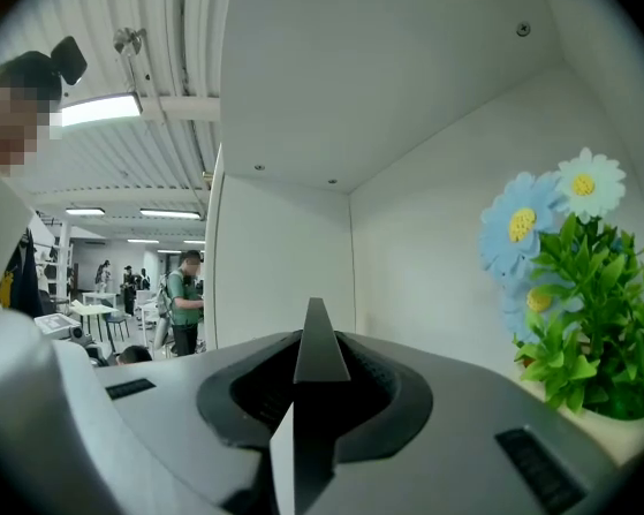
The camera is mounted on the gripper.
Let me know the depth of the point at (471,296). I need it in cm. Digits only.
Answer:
14.5
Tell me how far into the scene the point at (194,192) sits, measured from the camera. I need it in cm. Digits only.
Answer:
257.2
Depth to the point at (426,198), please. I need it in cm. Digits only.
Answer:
19.0
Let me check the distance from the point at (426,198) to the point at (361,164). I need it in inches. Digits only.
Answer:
4.4
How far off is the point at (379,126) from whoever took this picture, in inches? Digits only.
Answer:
6.5
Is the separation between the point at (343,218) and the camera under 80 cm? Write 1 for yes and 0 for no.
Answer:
1
